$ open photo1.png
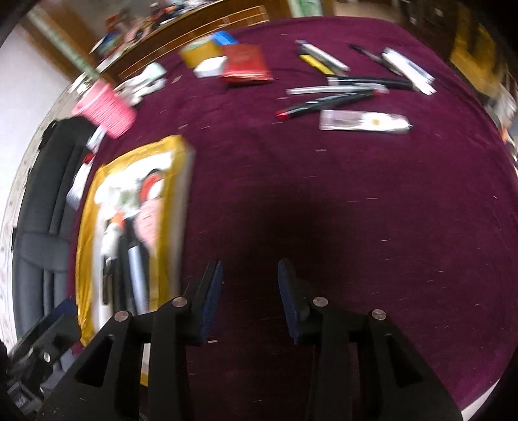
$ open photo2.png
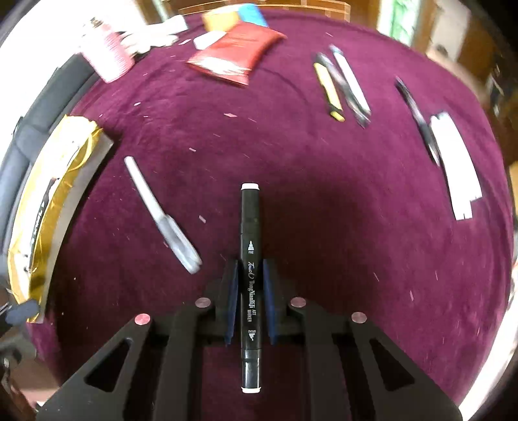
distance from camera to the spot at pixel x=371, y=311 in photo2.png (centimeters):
8.7
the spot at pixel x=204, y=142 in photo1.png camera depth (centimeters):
26.0
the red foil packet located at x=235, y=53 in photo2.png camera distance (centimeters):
16.4
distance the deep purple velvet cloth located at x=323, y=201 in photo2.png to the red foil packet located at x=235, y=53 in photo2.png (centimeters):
18.0
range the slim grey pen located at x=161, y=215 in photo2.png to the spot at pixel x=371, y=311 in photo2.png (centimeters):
14.7
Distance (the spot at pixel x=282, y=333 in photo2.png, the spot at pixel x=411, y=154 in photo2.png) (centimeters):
15.4
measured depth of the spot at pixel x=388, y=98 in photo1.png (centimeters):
19.2
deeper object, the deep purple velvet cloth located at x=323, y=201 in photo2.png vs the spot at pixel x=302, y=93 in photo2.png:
spot at pixel x=302, y=93 in photo2.png
